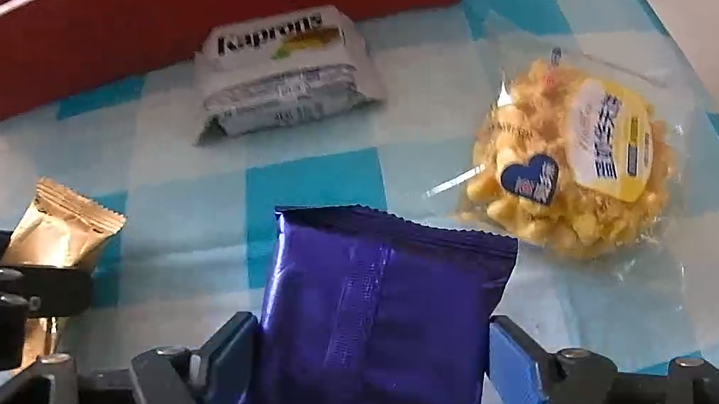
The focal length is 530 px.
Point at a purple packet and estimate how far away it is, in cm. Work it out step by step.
Location: (377, 309)
Opposite edges: (261, 325), (483, 374)
Apparent span = sqrt((483 - 261)^2 + (374 - 325)^2) = 227 px
True span ≈ 6.0 cm
Depth = focal length * true span / apparent span = 530 * 6.0 / 227 = 14.0 cm
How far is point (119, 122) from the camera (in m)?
0.243
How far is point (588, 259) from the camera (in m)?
0.193
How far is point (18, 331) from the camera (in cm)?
11.2
